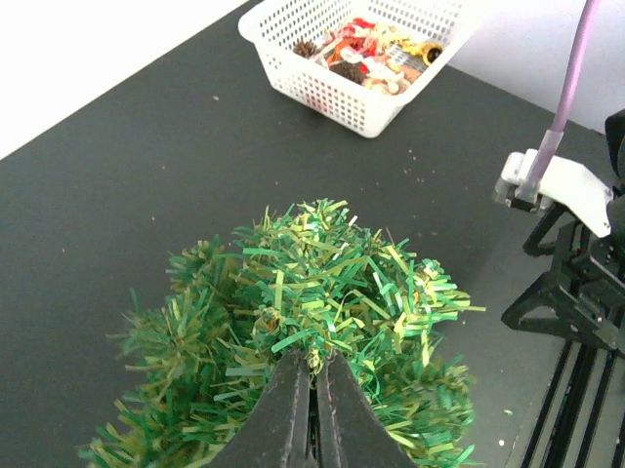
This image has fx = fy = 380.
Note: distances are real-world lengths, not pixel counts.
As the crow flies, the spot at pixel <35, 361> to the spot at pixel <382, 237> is four hundred millimetres.
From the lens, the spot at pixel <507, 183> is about two hundred eighty-two millimetres away.
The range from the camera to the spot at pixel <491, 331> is four hundred twenty-six millimetres.
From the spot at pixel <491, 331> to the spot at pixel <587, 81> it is four hundred seventy-five millimetres.
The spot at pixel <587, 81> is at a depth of six hundred sixteen millimetres.
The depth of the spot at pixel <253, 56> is six hundred forty-four millimetres.
